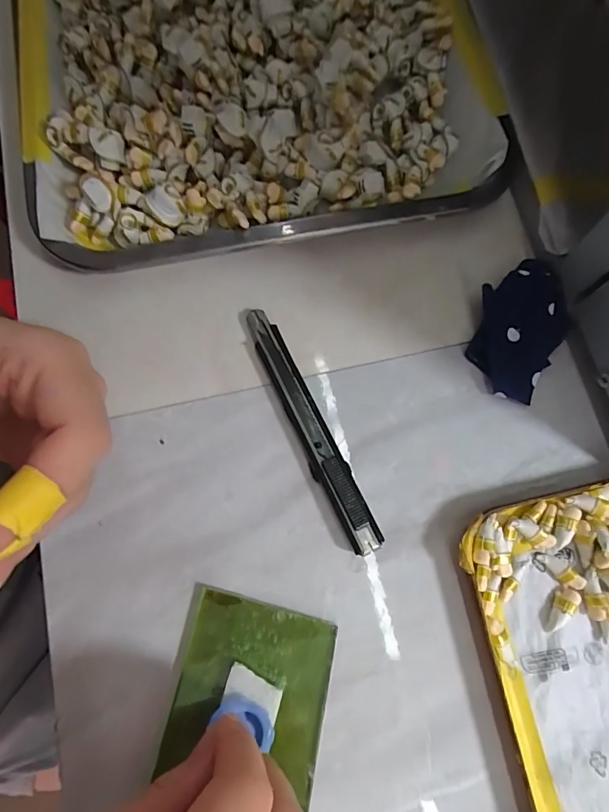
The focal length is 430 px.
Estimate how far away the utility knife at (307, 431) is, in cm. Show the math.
Edges: (247, 311), (373, 553)
True size parallel to the image plane ≈ 13.7 cm
Apparent size = √((373 − 247)² + (553 − 311)²) = 273 px
Depth = focal length × true size / apparent size = 430 × 13.7 / 273 = 21.6 cm
